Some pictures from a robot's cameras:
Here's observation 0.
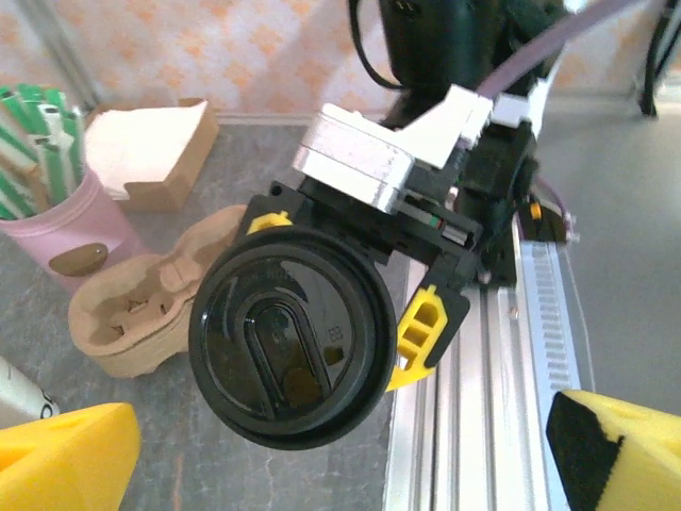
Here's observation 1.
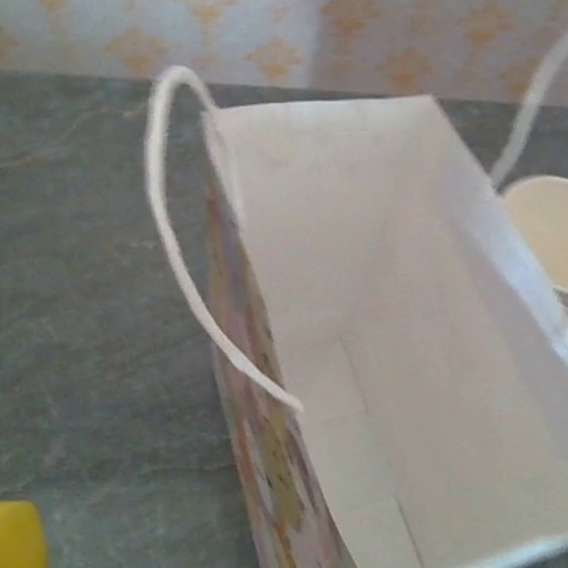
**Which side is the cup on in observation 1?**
Right.

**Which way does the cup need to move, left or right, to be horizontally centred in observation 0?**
Right.

